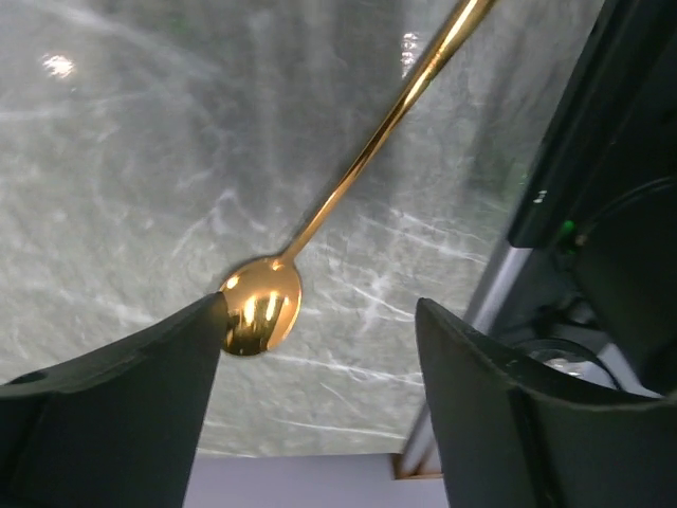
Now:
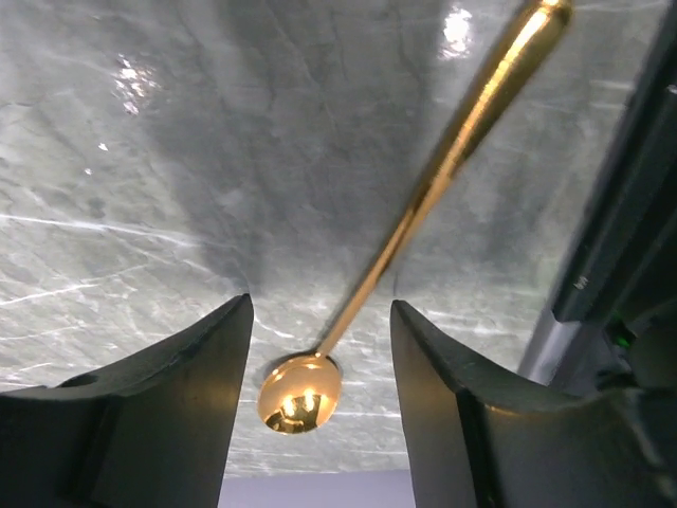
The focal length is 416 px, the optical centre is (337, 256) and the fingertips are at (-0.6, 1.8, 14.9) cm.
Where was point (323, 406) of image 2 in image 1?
[282, 317]
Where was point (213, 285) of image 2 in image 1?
[206, 137]
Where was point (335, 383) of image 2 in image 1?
[295, 299]
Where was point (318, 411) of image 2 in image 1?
[276, 323]
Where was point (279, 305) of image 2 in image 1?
[265, 180]
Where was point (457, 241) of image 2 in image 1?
[449, 124]
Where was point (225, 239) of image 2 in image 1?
[238, 75]
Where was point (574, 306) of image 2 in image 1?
[528, 230]
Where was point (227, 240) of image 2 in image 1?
[238, 78]
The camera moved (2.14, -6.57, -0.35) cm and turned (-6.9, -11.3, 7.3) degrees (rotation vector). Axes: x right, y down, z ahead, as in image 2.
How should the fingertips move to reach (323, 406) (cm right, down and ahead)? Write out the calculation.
In image 1: (282, 317)
Lens distortion: small
With the camera's turn undone = (282, 317) rotated by (6.9, 11.3, -7.3) degrees = (369, 267)
Parallax in y = 267 - 406 = -139 px
Pixels from centre = 267 - 256 = 11 px
Depth = (focal length * move down - pixels from centre * move ahead) / parallax = (416 * (-6.57) - 11 * (-0.35)) / (-139) = (-2733.12 - (-3.85)) / (-139) = -2729.27 / (-139) = 19.6 cm
Right of the camera = (x - centre x) * depth / focal length = (323 - 337) * 19.6 / 416 = -0.7 cm
Down from the camera = (y - centre y) * depth / focal length = (406 - 256) * 19.6 / 416 = 7.1 cm
Offset = (right, down, depth) - fingertips = (-0.7, 7.1, 19.6) - (-0.6, 1.8, 14.9) = (-0.1, 5.3, 4.7) cm
Between the fingers? no
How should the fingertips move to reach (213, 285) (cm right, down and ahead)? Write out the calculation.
In image 1: (206, 137)
Lens distortion: small
With the camera's turn undone = (206, 137) rotated by (6.9, 11.3, -7.3) degrees = (272, 100)
Parallax in y = 100 - 285 = -185 px
Pixels from centre = 100 - 256 = -156 px
Depth = (focal length * move down - pixels from centre * move ahead) / parallax = (416 * (-6.57) - (-156) * (-0.35)) / (-185) = (-2733.12 - 54.6) / (-185) = -2787.72 / (-185) = 15.1 cm
Right of the camera = (x - centre x) * depth / focal length = (213 - 337) * 15.1 / 416 = -4.5 cm
Down from the camera = (y - centre y) * depth / focal length = (285 - 256) * 15.1 / 416 = 1.1 cm
Offset = (right, down, depth) - fingertips = (-4.5, 1.1, 15.1) - (-0.6, 1.8, 14.9) = (-3.9, -0.7, 0.2) cm
Between the fingers? maybe
